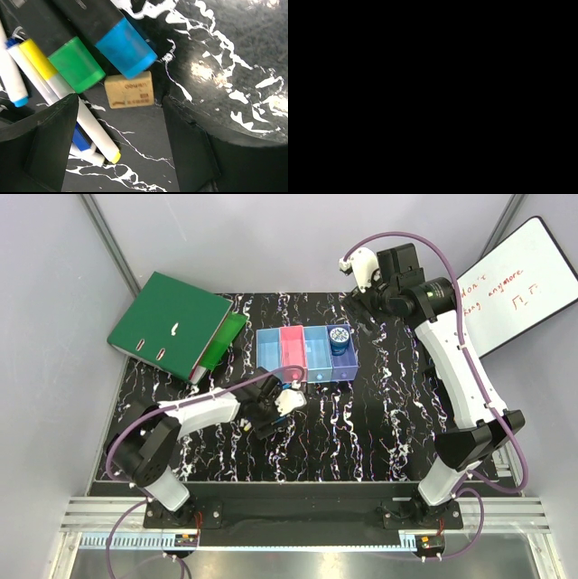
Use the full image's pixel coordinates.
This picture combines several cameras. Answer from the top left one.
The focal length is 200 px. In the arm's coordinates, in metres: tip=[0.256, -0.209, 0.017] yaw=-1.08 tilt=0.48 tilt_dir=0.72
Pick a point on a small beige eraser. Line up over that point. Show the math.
Small beige eraser: at (129, 92)
Going straight down, the gripper lands at: (120, 98)
Error right in the picture ≈ 0.006 m
Error up in the picture ≈ 0.008 m
Picture right, in the arm's axes = (cos(yaw), sin(yaw)) = (cos(-1.08), sin(-1.08)) = (0.471, -0.882)
Picture up, in the arm's axes = (-sin(yaw), cos(yaw)) = (0.882, 0.471)
Move = error right * picture right + error up * picture up = 0.006 * (0.471, -0.882) + 0.008 * (0.882, 0.471) = (0.010, -0.002) m
Target = tip + move = (0.256, -0.209) + (0.010, -0.002) = (0.266, -0.211) m
Distance to move = sqrt(0.010^2 + (-0.002)^2) = 0.010 m
Lined up before the move (within 0.02 m)? 0.010 < 0.02, so yes
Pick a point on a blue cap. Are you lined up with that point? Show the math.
Blue cap: at (125, 51)
Going straight down, the gripper lands at: (120, 98)
Error right in the picture ≈ 0.004 m
Error up in the picture ≈ 0.039 m
Picture right, in the arm's axes = (cos(yaw), sin(yaw)) = (cos(-1.08), sin(-1.08)) = (0.471, -0.882)
Picture up, in the arm's axes = (-sin(yaw), cos(yaw)) = (0.882, 0.471)
Move = error right * picture right + error up * picture up = 0.004 * (0.471, -0.882) + 0.039 * (0.882, 0.471) = (0.036, 0.015) m
Target = tip + move = (0.256, -0.209) + (0.036, 0.015) = (0.292, -0.194) m
Distance to move = sqrt(0.036^2 + 0.015^2) = 0.039 m
Lined up (within 0.02 m)? 0.039 >= 0.02, so no
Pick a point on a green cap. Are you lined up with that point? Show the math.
Green cap: at (77, 63)
Going straight down, the gripper lands at: (120, 98)
Error right in the picture ≈ -0.029 m
Error up in the picture ≈ 0.029 m
Picture right, in the arm's axes = (cos(yaw), sin(yaw)) = (cos(-1.08), sin(-1.08)) = (0.471, -0.882)
Picture up, in the arm's axes = (-sin(yaw), cos(yaw)) = (0.882, 0.471)
Move = error right * picture right + error up * picture up = -0.029 * (0.471, -0.882) + 0.029 * (0.882, 0.471) = (0.012, 0.039) m
Target = tip + move = (0.256, -0.209) + (0.012, 0.039) = (0.268, -0.170) m
Distance to move = sqrt(0.012^2 + 0.039^2) = 0.041 m
Lined up (within 0.02 m)? 0.041 >= 0.02, so no
